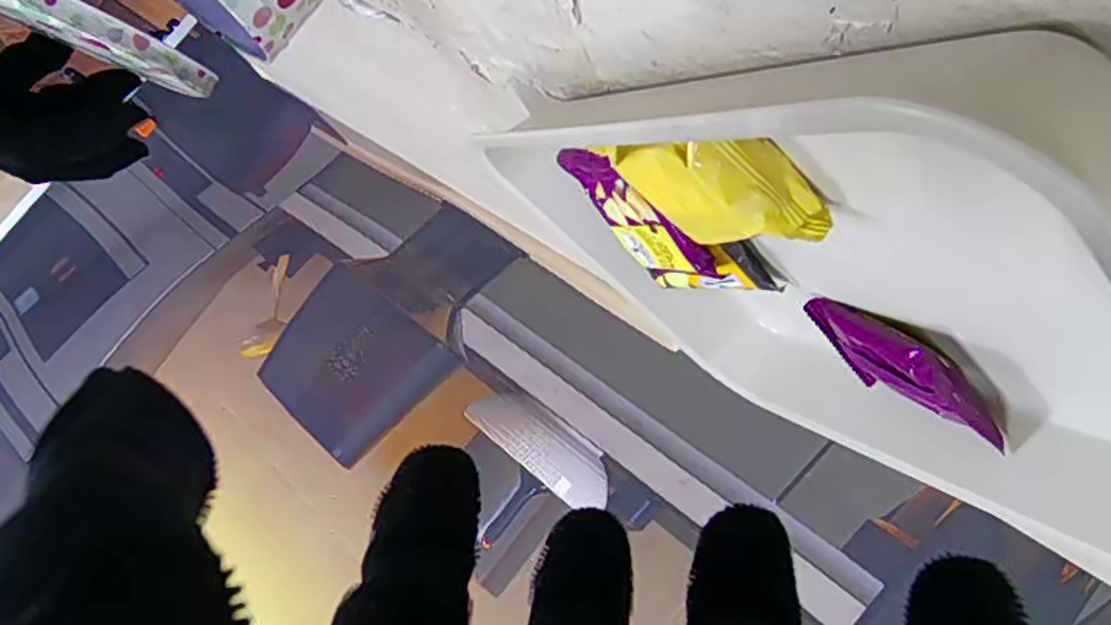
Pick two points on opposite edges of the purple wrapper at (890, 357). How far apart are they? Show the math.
Real size ≈ 7.7 cm
Edge pixels: (810, 319), (988, 405)
Size in pixels = √((988 - 810)² + (405 - 319)²) = 198 px
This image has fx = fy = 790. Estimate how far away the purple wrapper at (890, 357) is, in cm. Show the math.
Depth = focal length · real size / size in pixels = 790 · 7.7 / 198 = 30.7 cm
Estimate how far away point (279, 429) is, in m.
0.729
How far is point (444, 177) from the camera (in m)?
0.769
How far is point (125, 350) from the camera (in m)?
0.875
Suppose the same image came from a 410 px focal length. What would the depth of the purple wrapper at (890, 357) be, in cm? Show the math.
Depth = focal length · real size / size in pixels = 410 · 7.7 / 198 = 15.9 cm
